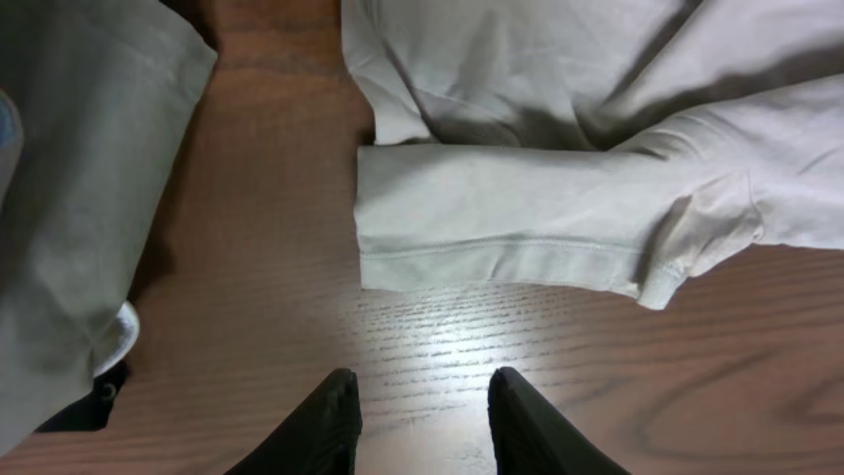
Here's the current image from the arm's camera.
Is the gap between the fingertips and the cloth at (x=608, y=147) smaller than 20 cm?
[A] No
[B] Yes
B
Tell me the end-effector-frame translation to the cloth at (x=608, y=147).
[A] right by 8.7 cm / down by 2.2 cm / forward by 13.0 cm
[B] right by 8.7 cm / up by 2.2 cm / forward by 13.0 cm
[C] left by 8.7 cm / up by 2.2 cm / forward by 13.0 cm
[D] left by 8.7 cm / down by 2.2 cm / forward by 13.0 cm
B
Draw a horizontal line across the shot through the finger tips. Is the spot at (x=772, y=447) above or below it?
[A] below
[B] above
A
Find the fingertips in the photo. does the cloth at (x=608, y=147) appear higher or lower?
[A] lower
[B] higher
B
